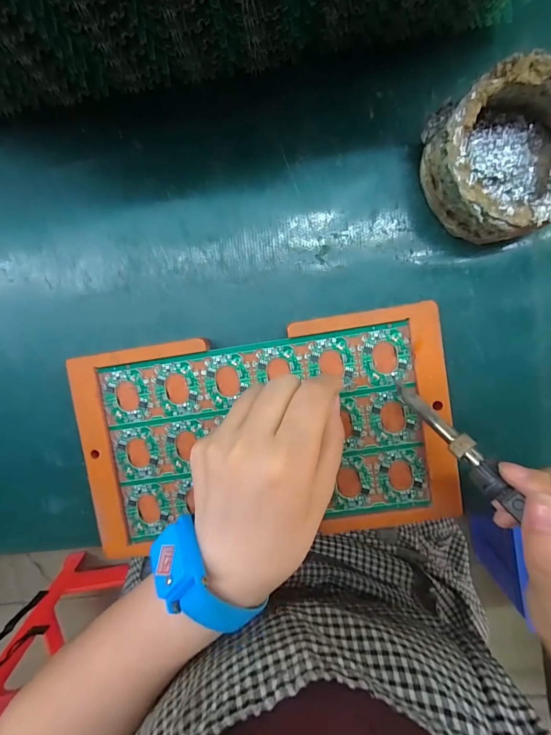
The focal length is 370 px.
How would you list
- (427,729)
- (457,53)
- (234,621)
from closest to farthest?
1. (427,729)
2. (234,621)
3. (457,53)

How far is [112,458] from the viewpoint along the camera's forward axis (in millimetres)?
249

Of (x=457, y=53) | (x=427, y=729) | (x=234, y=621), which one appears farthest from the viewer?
(x=457, y=53)

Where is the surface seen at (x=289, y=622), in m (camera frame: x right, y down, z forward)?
(0.008, 0.140, 0.203)

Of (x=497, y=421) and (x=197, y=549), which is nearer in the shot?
(x=197, y=549)

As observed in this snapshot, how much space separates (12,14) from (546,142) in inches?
11.46

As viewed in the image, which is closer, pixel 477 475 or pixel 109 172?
pixel 477 475

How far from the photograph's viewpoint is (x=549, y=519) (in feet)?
0.509

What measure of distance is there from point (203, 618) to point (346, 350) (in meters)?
0.167

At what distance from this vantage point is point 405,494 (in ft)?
0.797

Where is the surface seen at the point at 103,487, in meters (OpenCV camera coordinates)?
(-0.116, 0.080, 0.248)

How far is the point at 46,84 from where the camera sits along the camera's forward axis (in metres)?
0.218

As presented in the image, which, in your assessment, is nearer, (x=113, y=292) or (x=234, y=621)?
(x=234, y=621)

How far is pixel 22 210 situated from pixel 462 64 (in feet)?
0.984

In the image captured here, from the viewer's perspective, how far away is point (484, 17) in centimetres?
20.8

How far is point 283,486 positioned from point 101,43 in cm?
24.3

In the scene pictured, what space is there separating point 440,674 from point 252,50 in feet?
1.154

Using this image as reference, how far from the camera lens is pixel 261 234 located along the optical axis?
245mm

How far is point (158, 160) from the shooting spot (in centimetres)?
24.2

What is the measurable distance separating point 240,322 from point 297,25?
16.5 centimetres

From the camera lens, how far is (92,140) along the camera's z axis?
24.4 centimetres

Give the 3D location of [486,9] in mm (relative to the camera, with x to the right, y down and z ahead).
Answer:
(116, -197, 203)

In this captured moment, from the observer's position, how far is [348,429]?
24.0 centimetres
